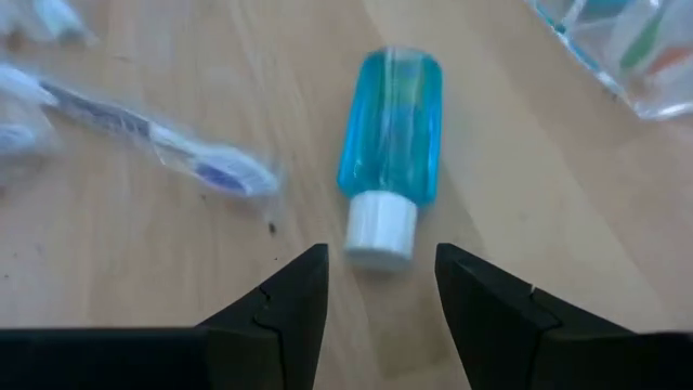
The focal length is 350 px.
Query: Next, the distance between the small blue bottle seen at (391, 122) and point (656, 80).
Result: 12.1 centimetres
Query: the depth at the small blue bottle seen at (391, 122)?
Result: 12.8 centimetres
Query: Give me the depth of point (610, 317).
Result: 11.2 centimetres
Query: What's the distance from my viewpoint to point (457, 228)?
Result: 12.8 centimetres
